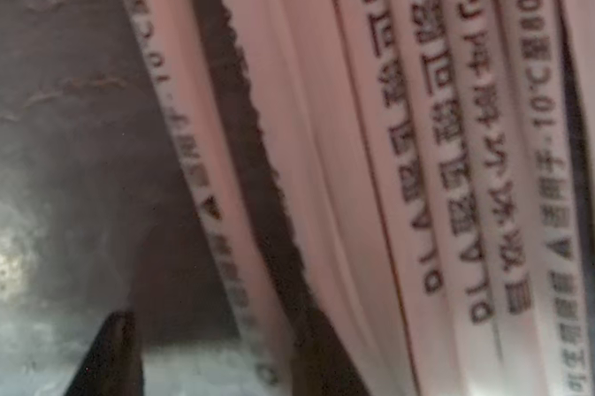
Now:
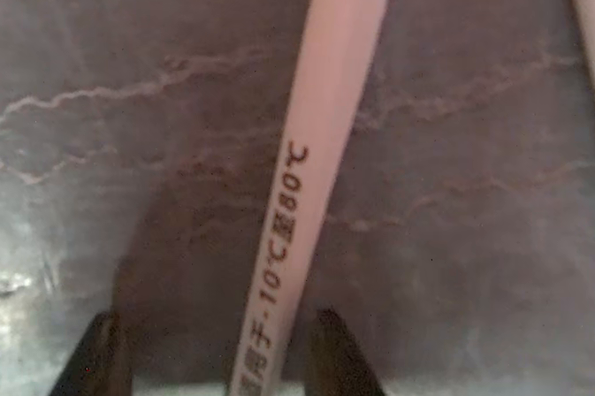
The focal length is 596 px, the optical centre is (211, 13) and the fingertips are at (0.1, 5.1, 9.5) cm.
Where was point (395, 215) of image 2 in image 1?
[10, 111]
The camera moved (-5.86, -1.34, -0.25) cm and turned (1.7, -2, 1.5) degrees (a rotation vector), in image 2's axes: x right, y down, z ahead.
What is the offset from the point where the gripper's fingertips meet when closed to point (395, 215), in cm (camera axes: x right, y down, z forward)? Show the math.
Match in image 1: (10, 111)
Lens distortion: small
Corrected for the turn = (10, 111) rotated by (-1.7, 2, -1.5) degrees = (35, 133)
Disparity in x = 35 - 395 = -360 px
Pixels from centre = 35 - 211 = -176 px
Depth = (focal length * move right - pixels from centre * move ahead) / disparity = (596 * (-5.86) - (-176) * (-0.25)) / (-360) = (-3492.56 - 44) / (-360) = -3536.56 / (-360) = 9.8 cm
Right of the camera ~ 3.0 cm
Down from the camera ~ 3.1 cm
From the fingertips = (right, down, depth) - fingertips = (3.0, 3.1, 9.8) - (0.1, 5.1, 9.5) = (2.9, -2.0, 0.3) cm
Is that point where the fingertips would close? maybe
